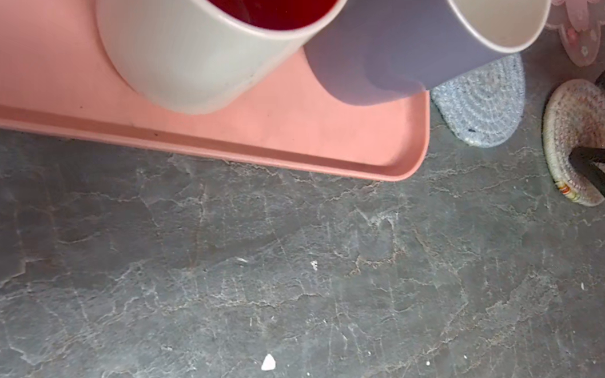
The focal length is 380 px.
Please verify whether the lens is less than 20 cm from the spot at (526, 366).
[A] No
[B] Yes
[A] No
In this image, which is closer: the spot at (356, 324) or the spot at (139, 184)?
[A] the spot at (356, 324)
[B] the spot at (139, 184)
[B] the spot at (139, 184)
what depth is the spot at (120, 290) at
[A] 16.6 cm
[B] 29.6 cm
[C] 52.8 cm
[A] 16.6 cm
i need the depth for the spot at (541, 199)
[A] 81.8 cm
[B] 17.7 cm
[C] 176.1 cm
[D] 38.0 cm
[D] 38.0 cm
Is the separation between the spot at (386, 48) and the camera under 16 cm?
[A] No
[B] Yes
[A] No
